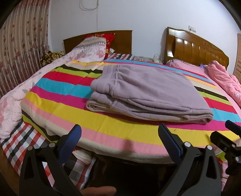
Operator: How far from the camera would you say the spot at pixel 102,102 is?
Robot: It's roughly 187 millimetres from the lens.
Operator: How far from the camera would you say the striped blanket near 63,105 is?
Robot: It's roughly 223 millimetres from the lens.
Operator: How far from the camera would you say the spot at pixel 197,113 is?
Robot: It's roughly 147 millimetres from the lens.
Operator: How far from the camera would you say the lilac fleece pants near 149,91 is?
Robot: It's roughly 188 millimetres from the lens.
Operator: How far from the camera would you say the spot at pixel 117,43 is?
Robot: It's roughly 1433 millimetres from the lens.
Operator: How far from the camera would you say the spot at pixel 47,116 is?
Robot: It's roughly 192 millimetres from the lens.
